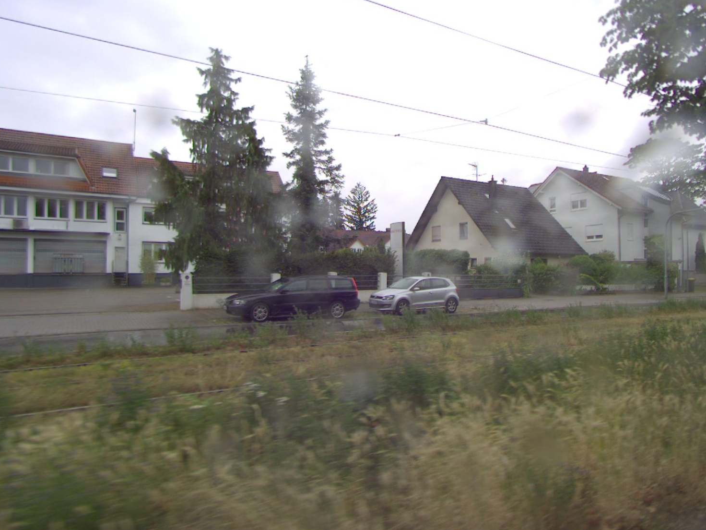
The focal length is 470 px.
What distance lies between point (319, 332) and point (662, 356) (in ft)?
22.9

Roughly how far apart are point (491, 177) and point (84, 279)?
3399cm

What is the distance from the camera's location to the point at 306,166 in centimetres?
2383

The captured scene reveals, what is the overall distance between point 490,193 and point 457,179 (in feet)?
9.84

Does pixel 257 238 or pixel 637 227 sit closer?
pixel 257 238

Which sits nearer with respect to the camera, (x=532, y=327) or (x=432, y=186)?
(x=532, y=327)

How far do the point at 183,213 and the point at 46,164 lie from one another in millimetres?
27947

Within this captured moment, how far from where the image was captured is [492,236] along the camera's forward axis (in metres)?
34.3

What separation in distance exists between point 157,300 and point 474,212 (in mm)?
23704

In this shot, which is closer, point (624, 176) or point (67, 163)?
point (67, 163)

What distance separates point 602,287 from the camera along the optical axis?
3196cm

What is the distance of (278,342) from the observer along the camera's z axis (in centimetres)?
1005

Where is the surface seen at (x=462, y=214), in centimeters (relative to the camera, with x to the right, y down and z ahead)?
(881, -389, 3762)

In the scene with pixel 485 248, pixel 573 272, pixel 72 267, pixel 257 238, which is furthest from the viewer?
pixel 72 267

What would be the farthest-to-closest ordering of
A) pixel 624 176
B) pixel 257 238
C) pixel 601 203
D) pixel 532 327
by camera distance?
pixel 624 176 > pixel 601 203 > pixel 257 238 > pixel 532 327

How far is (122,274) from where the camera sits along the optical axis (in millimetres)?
40099

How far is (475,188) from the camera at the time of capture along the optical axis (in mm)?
38891

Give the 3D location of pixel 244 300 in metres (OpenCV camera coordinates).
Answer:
(-3.44, 1.08, 15.18)

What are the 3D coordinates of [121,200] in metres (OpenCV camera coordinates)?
(-19.75, -5.31, 40.79)

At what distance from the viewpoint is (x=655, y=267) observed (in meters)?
35.1

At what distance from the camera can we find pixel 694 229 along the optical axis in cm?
5259

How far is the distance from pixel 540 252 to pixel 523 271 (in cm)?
906

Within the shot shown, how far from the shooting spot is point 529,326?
40.4ft
